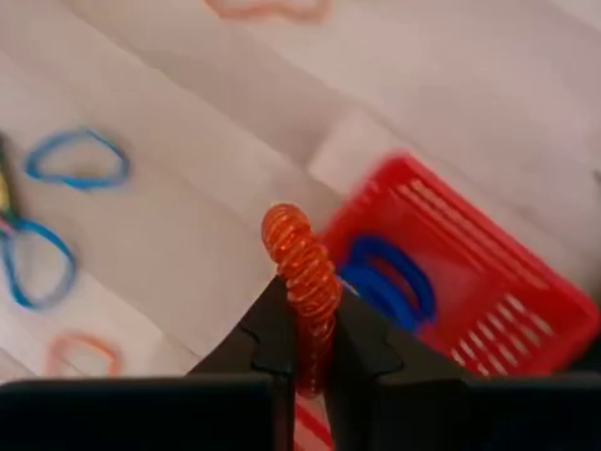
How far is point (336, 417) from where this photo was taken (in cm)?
8.3

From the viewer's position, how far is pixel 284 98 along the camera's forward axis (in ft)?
0.785

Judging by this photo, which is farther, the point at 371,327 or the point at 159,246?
the point at 159,246

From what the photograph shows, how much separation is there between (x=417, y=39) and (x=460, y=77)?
3.1cm

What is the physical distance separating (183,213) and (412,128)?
0.482 ft

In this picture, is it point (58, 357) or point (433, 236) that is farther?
point (58, 357)

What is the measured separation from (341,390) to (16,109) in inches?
11.56

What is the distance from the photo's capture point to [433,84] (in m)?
0.229

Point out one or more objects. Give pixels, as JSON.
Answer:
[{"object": "red mesh tray", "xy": [471, 295]}]

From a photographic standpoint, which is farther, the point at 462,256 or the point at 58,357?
the point at 58,357

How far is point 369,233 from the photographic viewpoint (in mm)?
238

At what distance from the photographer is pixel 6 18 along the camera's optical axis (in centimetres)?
25.5

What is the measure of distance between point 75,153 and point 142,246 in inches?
3.02

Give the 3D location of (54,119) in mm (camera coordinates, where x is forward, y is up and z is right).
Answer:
(259, 71, -165)

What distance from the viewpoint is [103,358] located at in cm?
27.6

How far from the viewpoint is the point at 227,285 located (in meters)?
0.258

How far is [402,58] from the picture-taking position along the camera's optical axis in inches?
9.01

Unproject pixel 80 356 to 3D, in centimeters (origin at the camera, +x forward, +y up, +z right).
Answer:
(27.8, -9.3, -15.7)
